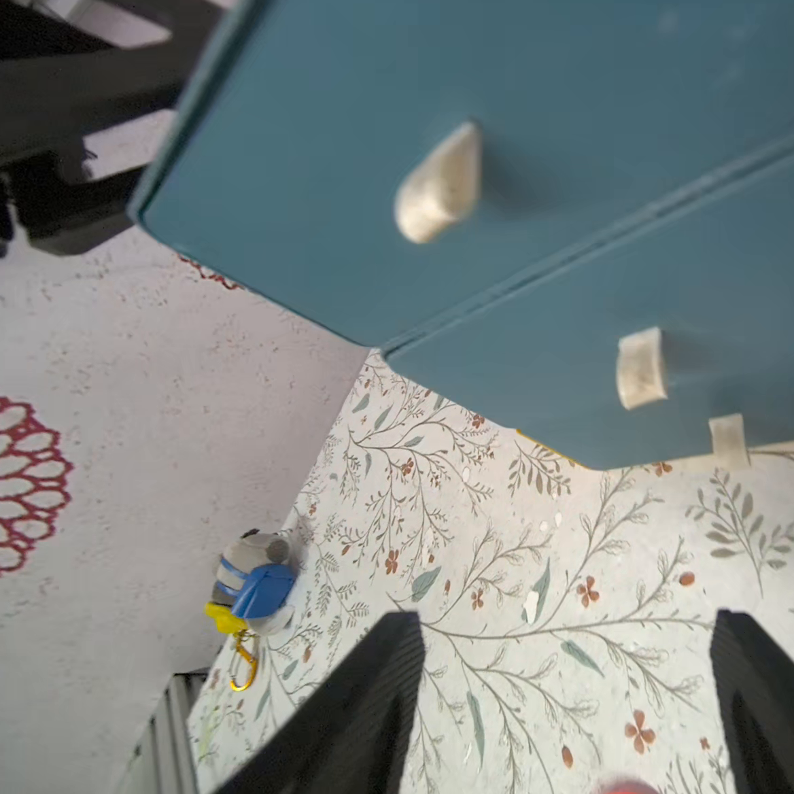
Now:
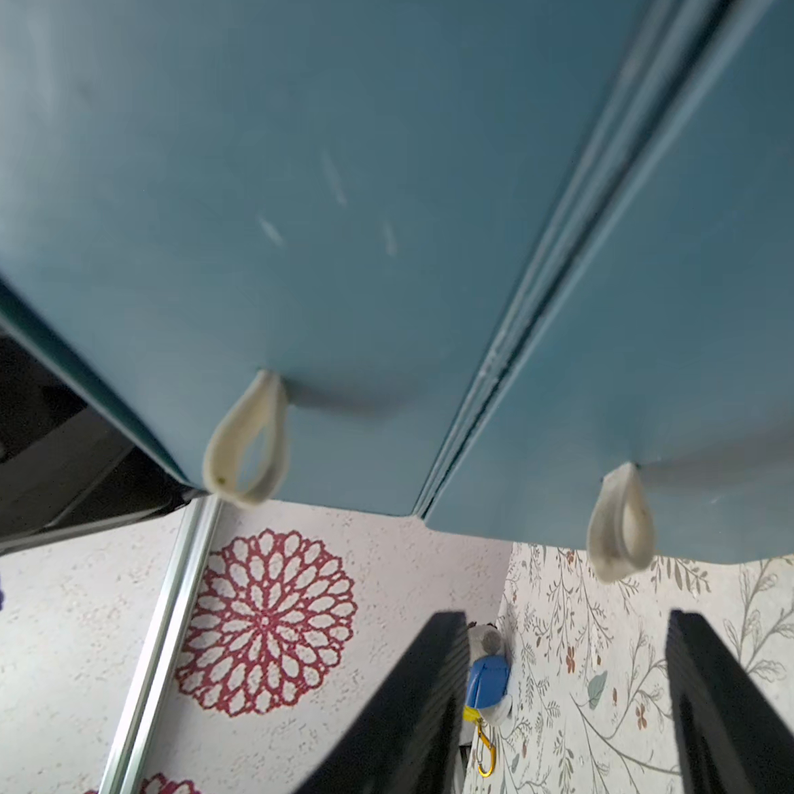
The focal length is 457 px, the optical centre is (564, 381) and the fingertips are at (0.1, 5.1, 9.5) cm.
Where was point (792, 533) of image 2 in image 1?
[679, 437]
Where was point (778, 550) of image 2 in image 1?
[647, 459]
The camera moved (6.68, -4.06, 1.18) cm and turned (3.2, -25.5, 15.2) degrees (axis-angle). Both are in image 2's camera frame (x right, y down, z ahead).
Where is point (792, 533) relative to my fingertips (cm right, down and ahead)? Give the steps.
Same point in image 1: (679, 437)
Lens distortion: small
Without the rotation = (679, 437) rotated by (-3.2, 25.5, -15.2) degrees = (961, 408)
Disparity in x = 961 - 792 = 169 px
Pixels from centre = 961 - 564 = 397 px
Depth = (focal length × move right - pixels from centre × move ahead) / disparity = (457 × 6.68 - 397 × 1.18) / 169 = (3052.76 - 468.46) / 169 = 2584.3 / 169 = 15.3 cm
Right of the camera ≈ 7.6 cm
Down from the camera ≈ 4.8 cm
From the fingertips = (right, down, depth) - fingertips = (7.6, 4.8, 15.3) - (0.1, 5.1, 9.5) = (7.5, -0.3, 5.8) cm
Between the fingers? no
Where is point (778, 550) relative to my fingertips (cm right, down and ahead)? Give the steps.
Same point in image 1: (647, 459)
Lens distortion: small
Without the rotation = (647, 459) rotated by (-3.2, 25.5, -15.2) degrees = (922, 444)
Disparity in x = 922 - 778 = 144 px
Pixels from centre = 922 - 564 = 358 px
Depth = (focal length × move right - pixels from centre × move ahead) / disparity = (457 × 6.68 - 358 × 1.18) / 144 = (3052.76 - 422.44) / 144 = 2630.32 / 144 = 18.3 cm
Right of the camera ≈ 8.6 cm
Down from the camera ≈ 6.3 cm
From the fingertips = (right, down, depth) - fingertips = (8.6, 6.3, 18.3) - (0.1, 5.1, 9.5) = (8.5, 1.2, 8.8) cm
Between the fingers? no
